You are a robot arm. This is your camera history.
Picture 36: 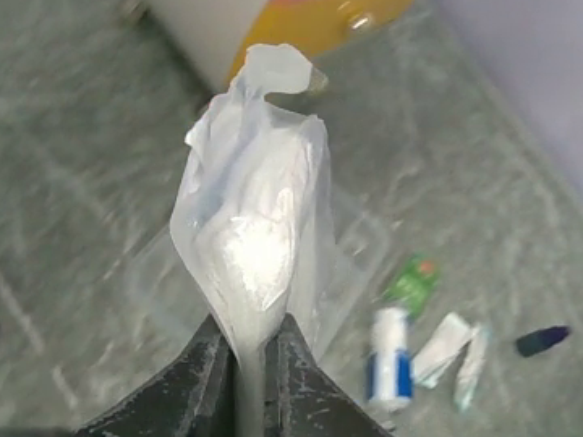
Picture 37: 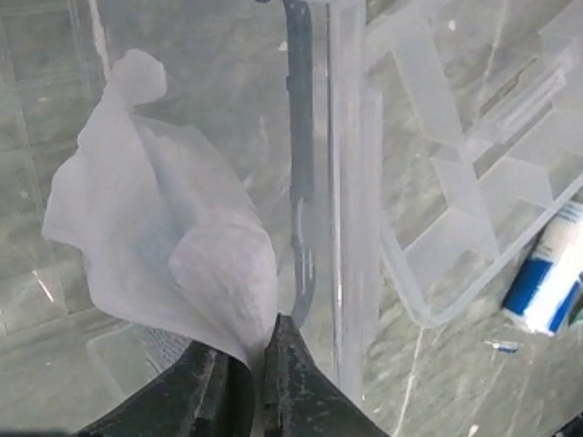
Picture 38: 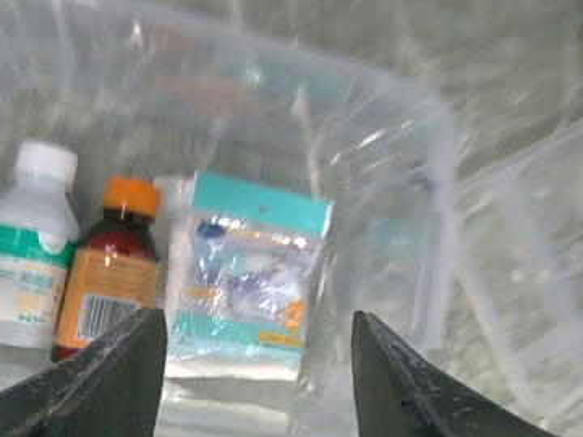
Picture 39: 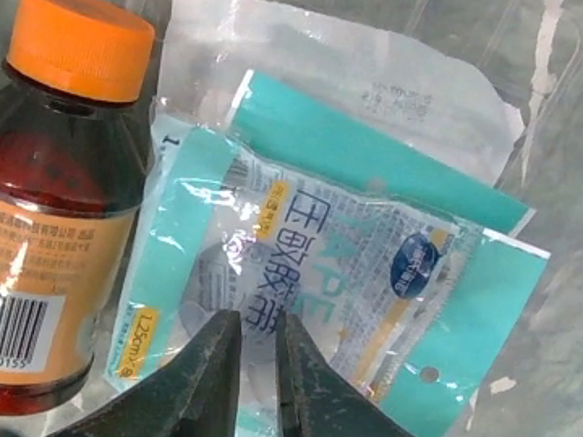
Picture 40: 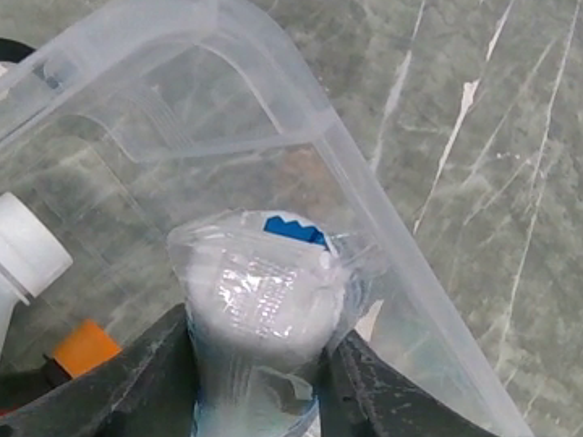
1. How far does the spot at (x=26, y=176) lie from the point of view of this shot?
Depth: 21.0 centimeters.
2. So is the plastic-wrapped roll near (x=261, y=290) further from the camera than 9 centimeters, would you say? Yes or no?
Yes
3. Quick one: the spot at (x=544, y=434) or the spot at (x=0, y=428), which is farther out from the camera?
I'd go with the spot at (x=544, y=434).
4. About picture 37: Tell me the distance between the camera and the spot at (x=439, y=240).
Roughly 34.1 centimeters.
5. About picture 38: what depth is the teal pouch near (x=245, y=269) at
Approximately 34.2 centimeters.
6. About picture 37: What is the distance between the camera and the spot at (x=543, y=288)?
Somewhere near 38.0 centimeters.
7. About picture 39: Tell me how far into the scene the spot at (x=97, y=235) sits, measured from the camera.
14.2 centimeters or so.
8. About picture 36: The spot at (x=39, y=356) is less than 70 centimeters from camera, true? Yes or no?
Yes
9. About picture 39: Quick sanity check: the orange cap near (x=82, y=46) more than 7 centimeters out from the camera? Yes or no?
Yes
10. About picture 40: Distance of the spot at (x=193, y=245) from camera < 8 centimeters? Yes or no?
No
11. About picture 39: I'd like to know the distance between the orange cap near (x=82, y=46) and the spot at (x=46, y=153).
2.4 centimeters
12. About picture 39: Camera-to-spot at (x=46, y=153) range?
Approximately 13.6 centimeters.
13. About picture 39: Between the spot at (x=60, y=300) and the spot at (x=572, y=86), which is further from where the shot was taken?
Looks like the spot at (x=572, y=86).
